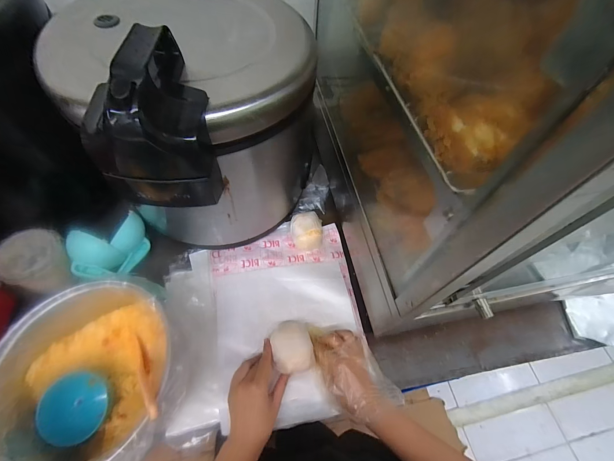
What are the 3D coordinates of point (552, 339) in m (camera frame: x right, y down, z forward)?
(0.466, 0.207, 0.543)

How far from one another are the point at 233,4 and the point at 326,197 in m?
0.40

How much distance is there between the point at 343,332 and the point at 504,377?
1251 millimetres

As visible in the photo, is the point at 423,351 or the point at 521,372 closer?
the point at 423,351

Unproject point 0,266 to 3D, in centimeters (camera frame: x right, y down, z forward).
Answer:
(-51.5, 6.0, 48.0)

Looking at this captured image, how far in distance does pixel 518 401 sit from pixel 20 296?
1.75 m

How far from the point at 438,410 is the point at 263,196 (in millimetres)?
1229

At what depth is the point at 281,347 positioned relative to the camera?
0.46 meters

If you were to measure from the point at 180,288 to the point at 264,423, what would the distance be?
28.7 cm

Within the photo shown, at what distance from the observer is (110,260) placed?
0.53 metres

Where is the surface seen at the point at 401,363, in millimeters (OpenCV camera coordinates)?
(170, 238, 514)

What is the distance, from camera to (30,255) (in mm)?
487

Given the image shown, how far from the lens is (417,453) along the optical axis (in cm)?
37.4

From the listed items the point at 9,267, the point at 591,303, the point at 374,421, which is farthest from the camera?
the point at 591,303

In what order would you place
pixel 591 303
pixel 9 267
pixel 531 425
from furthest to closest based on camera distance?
pixel 531 425 > pixel 591 303 > pixel 9 267

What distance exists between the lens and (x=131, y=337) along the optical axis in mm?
463

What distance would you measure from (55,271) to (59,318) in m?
0.11

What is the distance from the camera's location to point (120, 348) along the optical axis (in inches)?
18.22

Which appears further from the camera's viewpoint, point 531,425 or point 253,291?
point 531,425

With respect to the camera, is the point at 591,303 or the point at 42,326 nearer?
the point at 42,326

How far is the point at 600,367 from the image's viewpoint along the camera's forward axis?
1318 mm

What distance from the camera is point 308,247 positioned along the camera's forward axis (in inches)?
22.90

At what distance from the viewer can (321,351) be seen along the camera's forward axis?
465 mm
